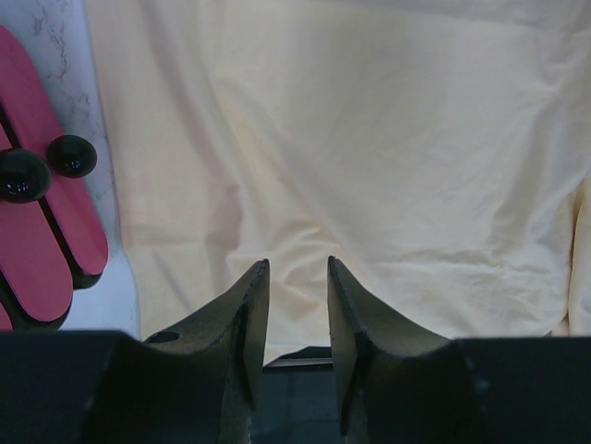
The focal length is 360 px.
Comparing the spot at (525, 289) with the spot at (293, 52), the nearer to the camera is the spot at (293, 52).
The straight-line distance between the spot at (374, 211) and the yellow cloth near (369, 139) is 66mm.
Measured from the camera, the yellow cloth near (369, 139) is 310mm away.
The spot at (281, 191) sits 317mm from the camera.
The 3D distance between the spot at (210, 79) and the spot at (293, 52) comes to 68mm.
